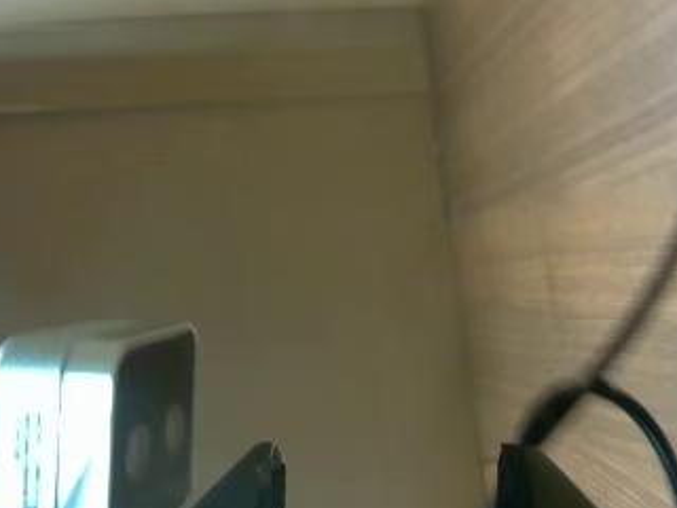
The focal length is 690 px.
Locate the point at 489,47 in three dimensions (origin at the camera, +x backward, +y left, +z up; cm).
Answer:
(-67.9, -15.5, 21.0)

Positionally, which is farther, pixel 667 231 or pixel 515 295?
pixel 515 295

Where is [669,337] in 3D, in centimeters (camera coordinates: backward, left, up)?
(-45.5, -22.8, -5.8)

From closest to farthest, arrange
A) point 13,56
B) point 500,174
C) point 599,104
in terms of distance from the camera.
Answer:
point 599,104, point 500,174, point 13,56

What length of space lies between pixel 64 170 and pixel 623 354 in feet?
2.132

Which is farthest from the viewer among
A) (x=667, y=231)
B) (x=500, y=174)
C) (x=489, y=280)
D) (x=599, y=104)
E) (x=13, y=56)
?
(x=13, y=56)

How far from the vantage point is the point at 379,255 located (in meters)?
0.859

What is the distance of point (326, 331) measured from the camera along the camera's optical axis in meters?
0.854

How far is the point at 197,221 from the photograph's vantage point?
84.2 cm

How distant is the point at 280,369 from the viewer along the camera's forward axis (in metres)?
0.851

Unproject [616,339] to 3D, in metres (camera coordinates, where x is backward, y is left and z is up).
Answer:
(-0.523, -0.219, -0.067)

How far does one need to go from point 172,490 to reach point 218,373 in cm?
70.4

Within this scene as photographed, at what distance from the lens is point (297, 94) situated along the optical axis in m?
0.848

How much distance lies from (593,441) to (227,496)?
0.573m

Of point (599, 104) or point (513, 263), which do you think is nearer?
point (599, 104)

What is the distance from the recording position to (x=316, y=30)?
84.7 centimetres

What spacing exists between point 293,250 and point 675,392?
49.7 centimetres

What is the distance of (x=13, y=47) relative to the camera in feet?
2.701

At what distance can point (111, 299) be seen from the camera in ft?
2.749

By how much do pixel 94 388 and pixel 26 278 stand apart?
2.537 feet

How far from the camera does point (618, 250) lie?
502 mm

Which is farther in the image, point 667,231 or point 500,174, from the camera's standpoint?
point 500,174

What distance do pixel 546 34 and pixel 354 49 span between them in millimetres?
338
